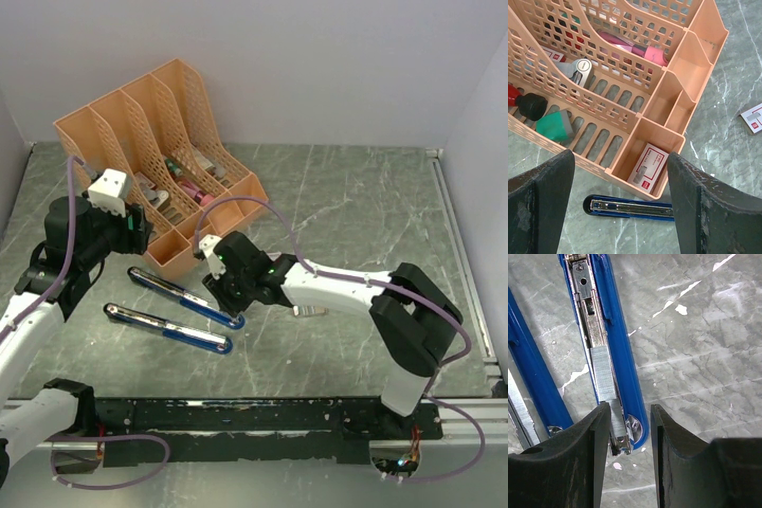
### Current distance from fingertips to the red-and-black stamp at [519, 100]?
10.3 inches

### Looking at the image, is the green block at [554, 126] situated on the gripper's left or right?
left

### How far forward until the jaws are level with the green block at [554, 126]?
5.5 inches

